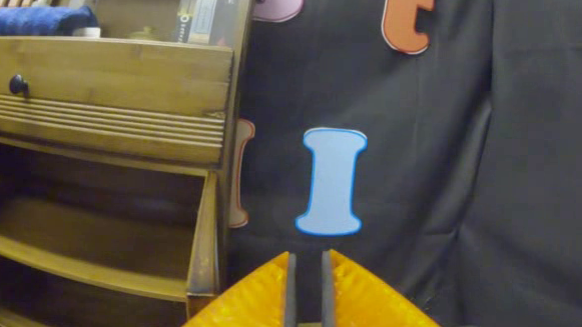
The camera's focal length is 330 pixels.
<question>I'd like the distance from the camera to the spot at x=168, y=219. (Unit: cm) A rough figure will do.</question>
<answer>Roughly 71 centimeters from the viewpoint.</answer>
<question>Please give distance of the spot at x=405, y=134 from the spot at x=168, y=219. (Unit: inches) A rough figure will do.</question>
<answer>My estimate is 26 inches.</answer>
